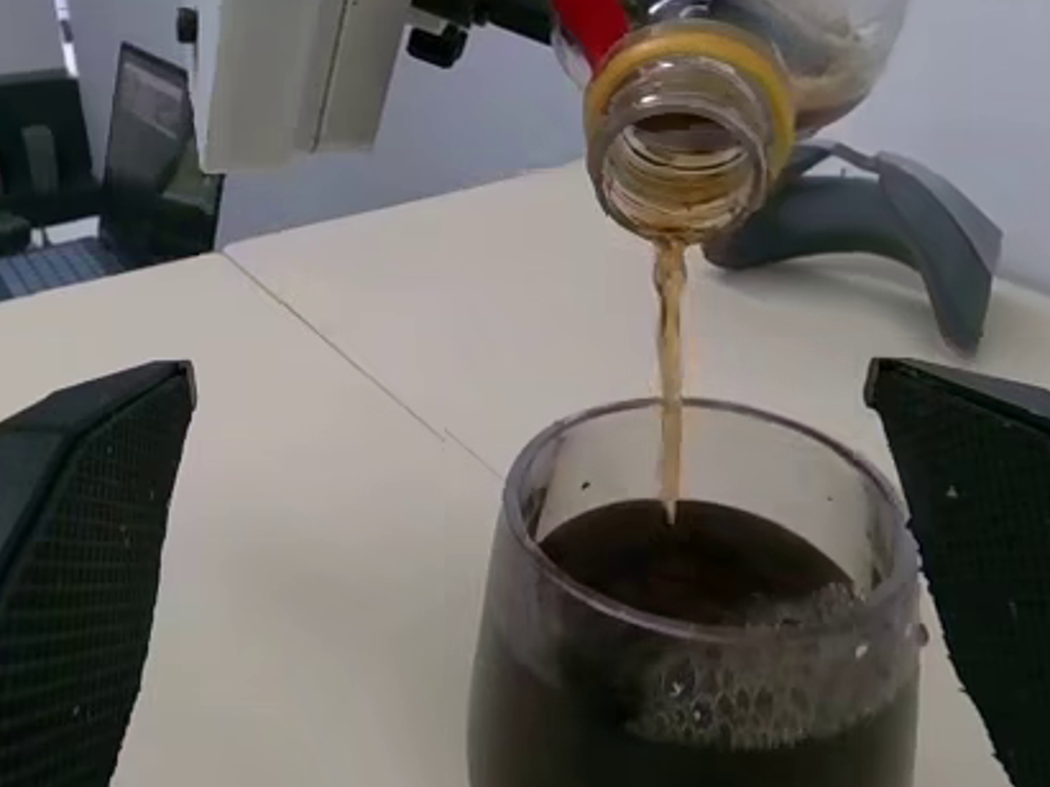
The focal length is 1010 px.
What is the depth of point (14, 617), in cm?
6.1
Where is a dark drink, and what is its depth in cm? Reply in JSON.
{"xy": [657, 770], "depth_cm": 13.3}
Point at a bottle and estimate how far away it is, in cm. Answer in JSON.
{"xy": [726, 14], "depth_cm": 14.7}
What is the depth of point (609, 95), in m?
0.139
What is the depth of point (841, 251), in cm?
62.2
